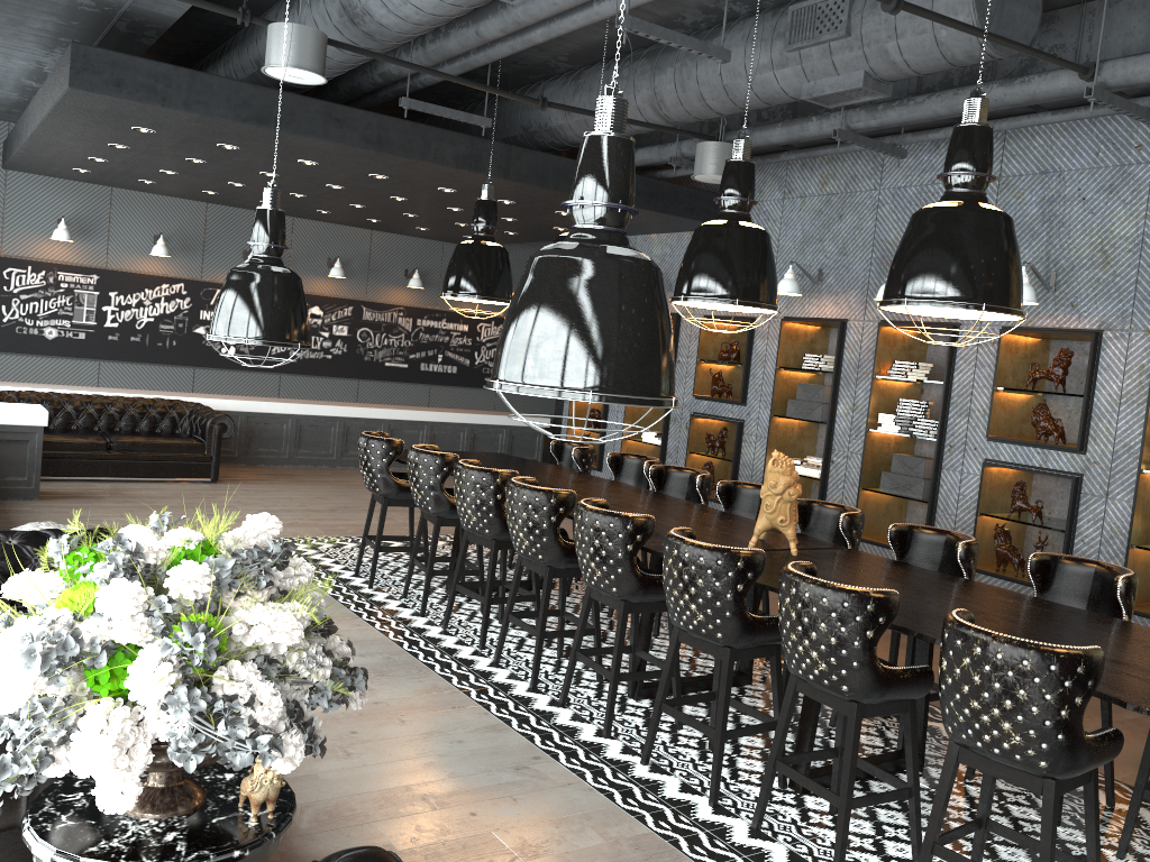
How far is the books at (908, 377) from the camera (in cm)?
815.5
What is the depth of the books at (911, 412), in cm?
808.5
